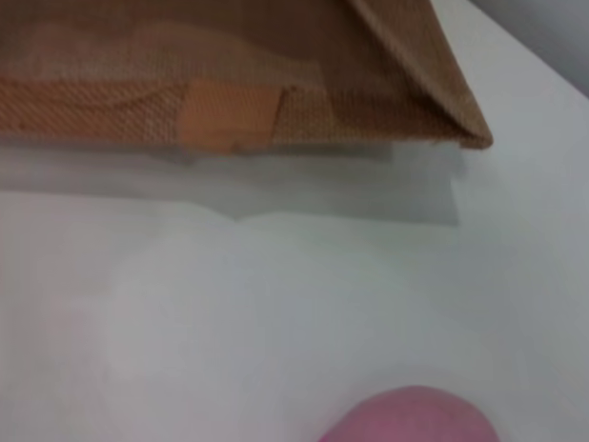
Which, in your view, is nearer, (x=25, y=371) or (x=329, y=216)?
(x=25, y=371)

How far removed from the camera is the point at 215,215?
0.264m

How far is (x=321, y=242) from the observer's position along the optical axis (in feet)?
0.881

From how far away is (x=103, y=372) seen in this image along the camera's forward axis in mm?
228

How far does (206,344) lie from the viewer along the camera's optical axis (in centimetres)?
23.9

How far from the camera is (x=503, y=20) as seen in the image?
0.387 metres

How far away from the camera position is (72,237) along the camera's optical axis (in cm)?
24.6

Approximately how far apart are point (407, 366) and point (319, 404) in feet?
0.139

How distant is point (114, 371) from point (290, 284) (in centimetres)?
8.0

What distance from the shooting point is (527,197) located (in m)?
0.299

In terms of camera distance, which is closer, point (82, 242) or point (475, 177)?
point (82, 242)

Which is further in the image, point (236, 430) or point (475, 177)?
point (475, 177)

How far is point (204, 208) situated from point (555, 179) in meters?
0.186

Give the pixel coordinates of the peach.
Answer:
(412,423)

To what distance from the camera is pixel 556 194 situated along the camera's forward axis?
0.995 ft

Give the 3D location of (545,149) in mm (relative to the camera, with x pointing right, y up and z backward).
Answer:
(139, 40, -319)

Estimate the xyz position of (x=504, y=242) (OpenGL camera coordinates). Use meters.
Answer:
(0.103, -0.011, -0.282)

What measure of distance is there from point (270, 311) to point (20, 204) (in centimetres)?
11.4
